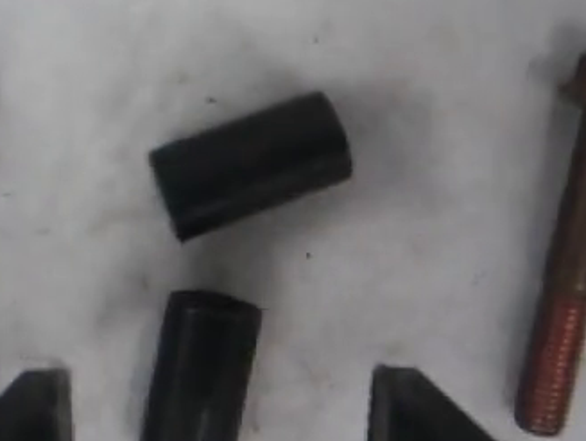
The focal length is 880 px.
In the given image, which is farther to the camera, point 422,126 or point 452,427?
point 422,126

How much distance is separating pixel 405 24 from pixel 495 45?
0.019m

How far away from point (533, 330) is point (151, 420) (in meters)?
0.078

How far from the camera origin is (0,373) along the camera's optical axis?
17.1 centimetres

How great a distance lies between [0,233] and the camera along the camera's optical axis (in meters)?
0.168

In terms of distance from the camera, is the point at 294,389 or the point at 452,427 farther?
the point at 294,389

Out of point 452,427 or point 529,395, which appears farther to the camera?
point 529,395

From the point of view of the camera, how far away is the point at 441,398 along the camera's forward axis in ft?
0.356

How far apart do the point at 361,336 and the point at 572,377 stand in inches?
1.63

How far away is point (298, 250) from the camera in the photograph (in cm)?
17.9

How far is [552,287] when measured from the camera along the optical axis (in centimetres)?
18.2

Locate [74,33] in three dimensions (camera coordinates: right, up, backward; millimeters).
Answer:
(-42, 36, -168)

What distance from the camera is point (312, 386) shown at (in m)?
0.182

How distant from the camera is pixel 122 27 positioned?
0.555 feet

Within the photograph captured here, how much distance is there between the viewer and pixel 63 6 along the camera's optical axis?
0.167m

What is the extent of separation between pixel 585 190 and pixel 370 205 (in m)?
0.041

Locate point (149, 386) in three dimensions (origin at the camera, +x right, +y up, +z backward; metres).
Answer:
(-0.029, -0.033, -0.177)

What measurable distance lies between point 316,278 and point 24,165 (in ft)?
0.204

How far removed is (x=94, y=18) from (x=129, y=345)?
0.212 feet

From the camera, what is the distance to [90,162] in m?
0.170

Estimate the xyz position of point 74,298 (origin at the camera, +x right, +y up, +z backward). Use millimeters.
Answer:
(-43, -15, -172)
